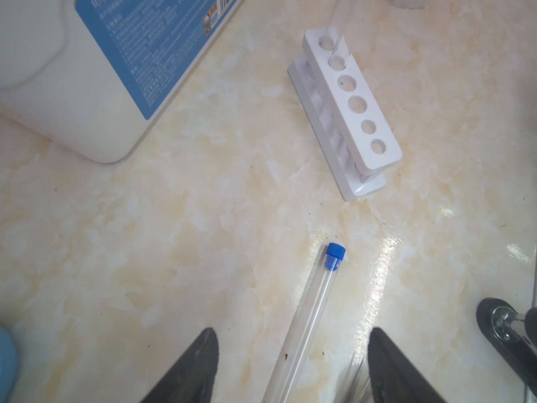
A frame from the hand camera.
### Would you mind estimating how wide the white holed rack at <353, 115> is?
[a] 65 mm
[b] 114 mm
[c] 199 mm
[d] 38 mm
a

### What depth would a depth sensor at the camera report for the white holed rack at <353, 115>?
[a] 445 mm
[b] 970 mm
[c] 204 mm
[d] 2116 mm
c

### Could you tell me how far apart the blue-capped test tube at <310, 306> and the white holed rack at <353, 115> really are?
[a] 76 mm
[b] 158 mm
b

